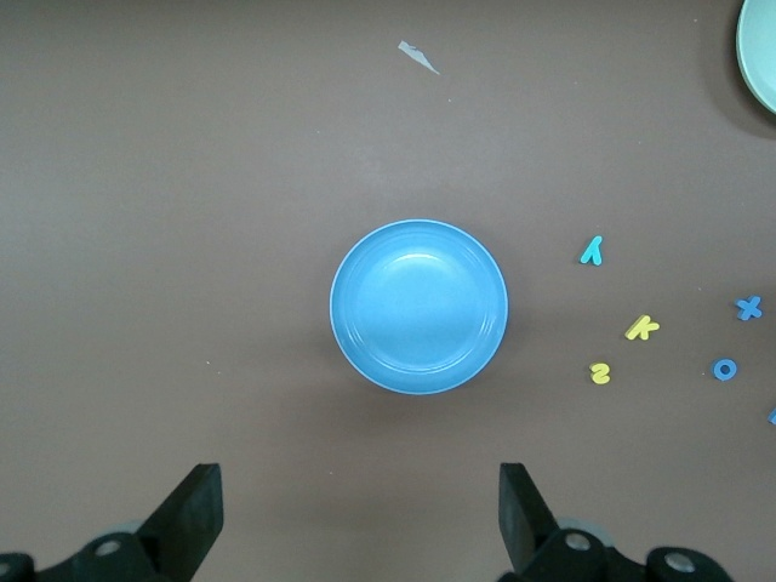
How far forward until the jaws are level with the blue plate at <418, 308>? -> 380 mm
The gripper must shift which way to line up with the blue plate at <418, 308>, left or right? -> right
